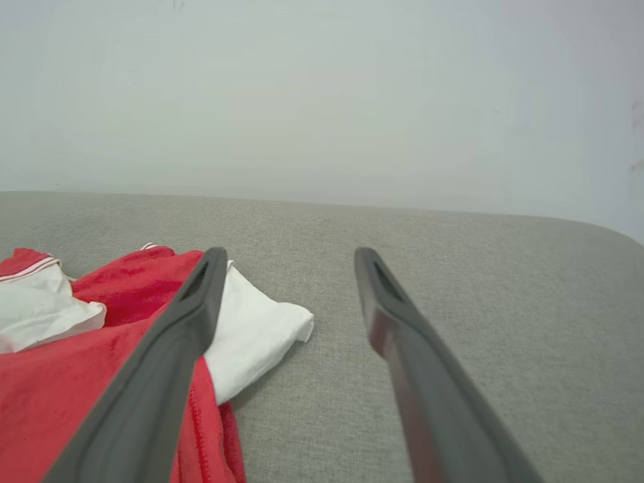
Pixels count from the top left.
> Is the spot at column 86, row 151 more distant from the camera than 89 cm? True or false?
false
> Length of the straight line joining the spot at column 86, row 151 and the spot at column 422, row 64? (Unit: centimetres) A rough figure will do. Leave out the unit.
65
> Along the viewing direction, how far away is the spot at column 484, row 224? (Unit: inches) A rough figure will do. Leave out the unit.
17
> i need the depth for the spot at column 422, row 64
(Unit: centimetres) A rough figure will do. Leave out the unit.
50
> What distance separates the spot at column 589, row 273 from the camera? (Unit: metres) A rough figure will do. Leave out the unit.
0.35
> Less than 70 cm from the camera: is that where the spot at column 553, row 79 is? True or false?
true
